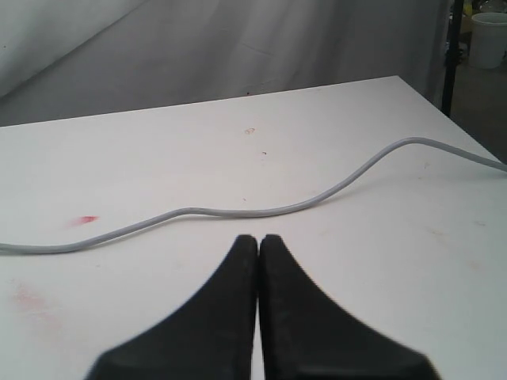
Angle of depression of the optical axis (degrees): 36°
